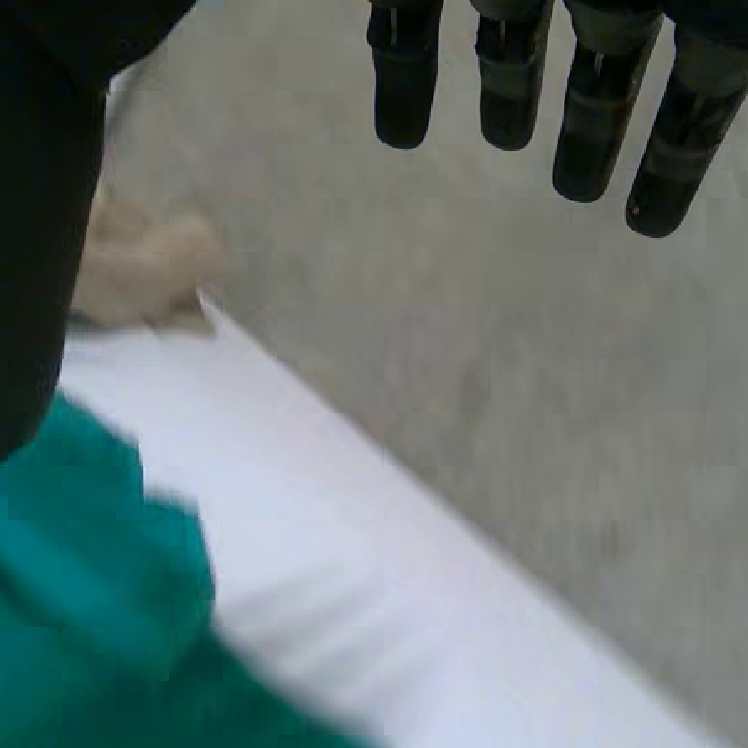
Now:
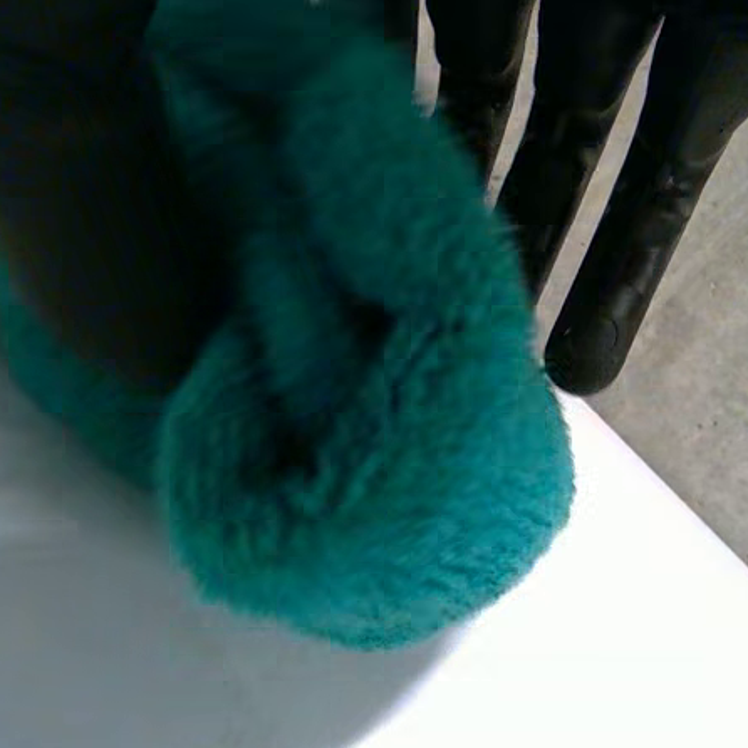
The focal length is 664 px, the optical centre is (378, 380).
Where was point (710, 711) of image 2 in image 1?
out of view
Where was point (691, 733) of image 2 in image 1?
out of view
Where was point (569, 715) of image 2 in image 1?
out of view
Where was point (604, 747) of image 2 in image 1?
out of view
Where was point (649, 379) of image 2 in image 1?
[460, 449]
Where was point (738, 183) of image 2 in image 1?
[511, 260]
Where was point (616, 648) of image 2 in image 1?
out of view
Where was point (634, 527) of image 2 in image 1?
[406, 635]
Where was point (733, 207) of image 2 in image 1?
[509, 282]
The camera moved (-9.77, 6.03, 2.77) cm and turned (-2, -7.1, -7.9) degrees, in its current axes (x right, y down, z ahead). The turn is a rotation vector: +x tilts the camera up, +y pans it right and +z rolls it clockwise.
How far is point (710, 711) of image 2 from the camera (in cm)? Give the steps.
Same point in image 1: out of view, so can't triangulate
Estimated depth ≈ 23.8 cm
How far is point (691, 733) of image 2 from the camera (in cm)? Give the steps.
Same point in image 1: out of view, so can't triangulate
Estimated depth ≈ 21.4 cm
